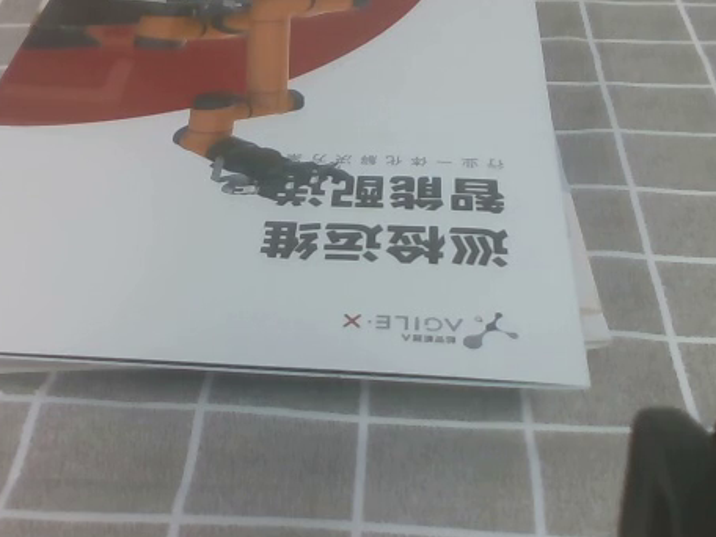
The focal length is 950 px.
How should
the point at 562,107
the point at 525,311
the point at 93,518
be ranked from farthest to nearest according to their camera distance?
the point at 562,107, the point at 525,311, the point at 93,518

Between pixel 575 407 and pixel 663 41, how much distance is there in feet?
0.752

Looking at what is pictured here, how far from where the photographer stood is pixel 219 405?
271 mm

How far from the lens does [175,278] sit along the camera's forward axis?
0.281 m

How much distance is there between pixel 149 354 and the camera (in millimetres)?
259

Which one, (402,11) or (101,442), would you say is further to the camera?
(402,11)

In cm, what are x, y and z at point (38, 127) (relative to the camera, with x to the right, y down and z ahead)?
(-11.3, -5.0, 33.9)

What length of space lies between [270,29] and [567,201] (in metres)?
0.142

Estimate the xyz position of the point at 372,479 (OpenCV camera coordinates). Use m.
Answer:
(0.004, 0.057, 0.252)

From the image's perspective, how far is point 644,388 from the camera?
278mm

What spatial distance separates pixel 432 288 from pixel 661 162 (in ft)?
0.444

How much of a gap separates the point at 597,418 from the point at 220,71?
196mm

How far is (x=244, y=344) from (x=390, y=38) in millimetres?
175

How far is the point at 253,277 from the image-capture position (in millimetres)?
281

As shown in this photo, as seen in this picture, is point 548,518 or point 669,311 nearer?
point 548,518

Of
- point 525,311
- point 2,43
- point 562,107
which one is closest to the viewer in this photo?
point 525,311

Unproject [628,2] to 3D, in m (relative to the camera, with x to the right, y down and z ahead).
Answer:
(0.129, -0.127, 0.465)

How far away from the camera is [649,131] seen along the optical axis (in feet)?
1.247

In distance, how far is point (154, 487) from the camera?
25.0cm

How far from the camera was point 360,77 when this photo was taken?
0.365 metres

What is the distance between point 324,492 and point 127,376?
72 mm

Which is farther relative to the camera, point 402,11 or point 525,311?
point 402,11

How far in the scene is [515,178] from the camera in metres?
0.317
